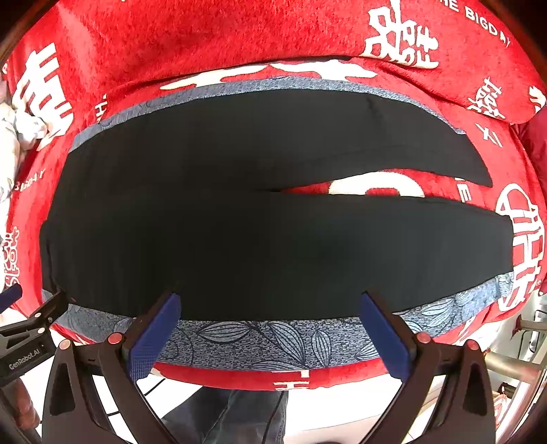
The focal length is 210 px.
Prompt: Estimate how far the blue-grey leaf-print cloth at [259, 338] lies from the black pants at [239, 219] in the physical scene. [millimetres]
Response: roughly 98 millimeters

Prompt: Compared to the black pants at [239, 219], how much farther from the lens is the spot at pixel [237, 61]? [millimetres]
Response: 65 millimeters more distance.

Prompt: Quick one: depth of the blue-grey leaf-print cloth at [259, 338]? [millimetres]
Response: Looks like 152 millimeters.

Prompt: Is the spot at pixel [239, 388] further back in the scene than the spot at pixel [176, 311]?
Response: yep

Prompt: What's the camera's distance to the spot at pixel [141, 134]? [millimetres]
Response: Maybe 205 millimeters.

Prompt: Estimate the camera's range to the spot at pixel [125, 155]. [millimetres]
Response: Around 198 millimeters.

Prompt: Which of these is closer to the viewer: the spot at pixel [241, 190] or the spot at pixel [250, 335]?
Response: Going with the spot at pixel [250, 335].

